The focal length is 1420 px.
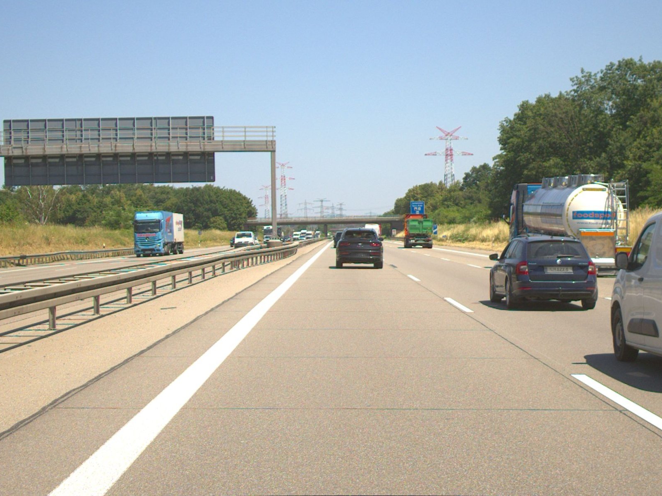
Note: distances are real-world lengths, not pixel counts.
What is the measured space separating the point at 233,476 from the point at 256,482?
11.5 inches

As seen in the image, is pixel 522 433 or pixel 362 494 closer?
pixel 362 494

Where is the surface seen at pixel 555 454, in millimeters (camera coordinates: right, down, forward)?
(1558, 1423, 9805)

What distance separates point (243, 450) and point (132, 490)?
166 centimetres

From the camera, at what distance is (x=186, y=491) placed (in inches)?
332

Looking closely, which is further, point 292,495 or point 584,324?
point 584,324

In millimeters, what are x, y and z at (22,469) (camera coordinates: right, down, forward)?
(-1986, 1419, 9170)

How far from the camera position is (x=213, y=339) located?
19950 mm

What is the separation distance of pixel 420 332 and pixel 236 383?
7344 millimetres

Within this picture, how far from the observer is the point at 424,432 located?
10.9 m

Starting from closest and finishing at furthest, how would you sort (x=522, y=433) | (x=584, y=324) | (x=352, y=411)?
(x=522, y=433)
(x=352, y=411)
(x=584, y=324)

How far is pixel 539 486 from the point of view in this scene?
8.57 metres

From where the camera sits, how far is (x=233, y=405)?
12.5m

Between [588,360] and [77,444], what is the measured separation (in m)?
8.42

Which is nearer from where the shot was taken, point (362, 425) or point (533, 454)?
point (533, 454)

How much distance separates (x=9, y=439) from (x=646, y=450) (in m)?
4.59

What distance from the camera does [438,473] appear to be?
911cm

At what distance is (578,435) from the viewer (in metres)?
10.7

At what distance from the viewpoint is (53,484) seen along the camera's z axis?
8622 mm

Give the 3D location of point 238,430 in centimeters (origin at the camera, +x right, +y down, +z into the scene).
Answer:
(-71, 140, 1096)

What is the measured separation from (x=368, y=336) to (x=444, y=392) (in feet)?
23.6

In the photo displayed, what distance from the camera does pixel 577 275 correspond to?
84.9 feet

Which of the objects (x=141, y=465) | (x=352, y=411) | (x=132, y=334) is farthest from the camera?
(x=132, y=334)
